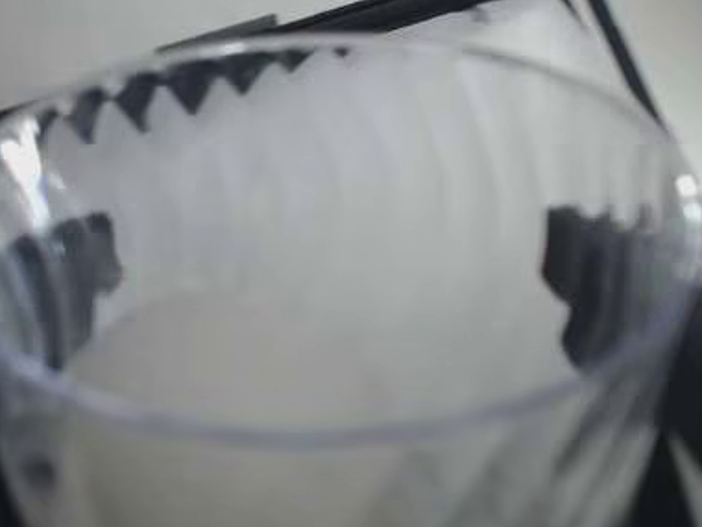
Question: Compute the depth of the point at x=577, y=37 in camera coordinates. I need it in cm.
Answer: 86.1cm

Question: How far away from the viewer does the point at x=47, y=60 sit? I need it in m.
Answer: 0.863m

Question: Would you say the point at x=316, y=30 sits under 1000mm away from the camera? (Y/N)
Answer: Y

